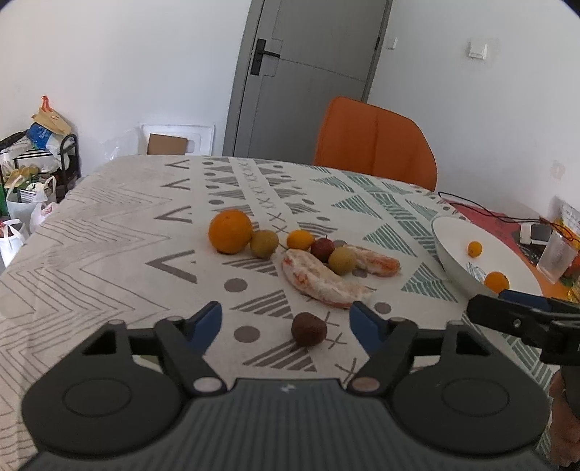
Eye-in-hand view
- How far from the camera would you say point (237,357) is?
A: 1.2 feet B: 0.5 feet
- B
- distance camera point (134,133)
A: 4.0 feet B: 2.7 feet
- A
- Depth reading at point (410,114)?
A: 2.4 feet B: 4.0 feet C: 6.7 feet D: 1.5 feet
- B
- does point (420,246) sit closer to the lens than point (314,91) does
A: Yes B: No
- A
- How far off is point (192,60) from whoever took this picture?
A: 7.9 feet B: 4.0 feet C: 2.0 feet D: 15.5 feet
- B
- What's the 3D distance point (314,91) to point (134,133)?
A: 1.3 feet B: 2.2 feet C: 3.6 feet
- C
